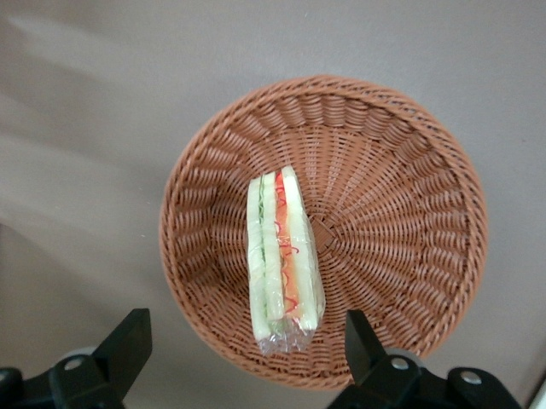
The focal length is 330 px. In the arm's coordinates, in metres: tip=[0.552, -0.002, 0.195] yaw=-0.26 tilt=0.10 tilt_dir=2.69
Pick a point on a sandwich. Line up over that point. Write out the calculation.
Sandwich: at (283, 259)
Where the gripper would land: (271, 256)
Gap right in the picture ≈ 0.010 m
Gap up in the picture ≈ -0.002 m
Picture right, in the arm's axes = (cos(yaw), sin(yaw)) = (cos(-0.26), sin(-0.26)) = (0.966, -0.257)
Picture up, in the arm's axes = (-sin(yaw), cos(yaw)) = (0.257, 0.966)
Move = gap right * picture right + gap up * picture up = 0.010 * (0.966, -0.257) + (-0.002) * (0.257, 0.966) = (0.009, -0.005) m
New position = tip + move = (0.552, -0.002) + (0.009, -0.005) = (0.561, -0.007) m
Length of the move = sqrt(0.009^2 + (-0.005)^2) = 0.010 m
Lined up before moving (within 0.02 m)? 0.010 < 0.02, so yes
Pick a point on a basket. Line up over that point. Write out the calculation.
Basket: at (409, 213)
Where the gripper would land: (271, 256)
Gap right in the picture ≈ 0.128 m
Gap up in the picture ≈ 0.022 m
Picture right, in the arm's axes = (cos(yaw), sin(yaw)) = (cos(-0.26), sin(-0.26)) = (0.966, -0.257)
Picture up, in the arm's axes = (-sin(yaw), cos(yaw)) = (0.257, 0.966)
Move = gap right * picture right + gap up * picture up = 0.128 * (0.966, -0.257) + 0.022 * (0.257, 0.966) = (0.129, -0.012) m
New position = tip + move = (0.552, -0.002) + (0.129, -0.012) = (0.681, -0.014) m
Length of the move = sqrt(0.129^2 + (-0.012)^2) = 0.130 m
Lined up before moving (within 0.02 m)? 0.130 >= 0.02, so no
